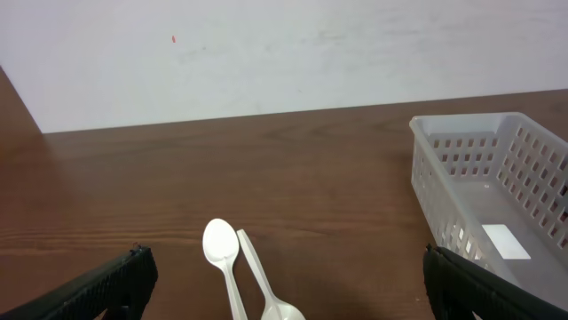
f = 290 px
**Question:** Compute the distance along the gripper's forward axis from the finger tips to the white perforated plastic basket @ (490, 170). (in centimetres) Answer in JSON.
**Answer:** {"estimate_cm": 24.5}

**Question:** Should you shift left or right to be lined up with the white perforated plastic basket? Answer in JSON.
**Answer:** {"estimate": "right"}

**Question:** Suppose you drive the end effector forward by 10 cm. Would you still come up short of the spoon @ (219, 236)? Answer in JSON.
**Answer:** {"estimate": true}

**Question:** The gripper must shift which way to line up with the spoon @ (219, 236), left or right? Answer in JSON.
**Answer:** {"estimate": "left"}

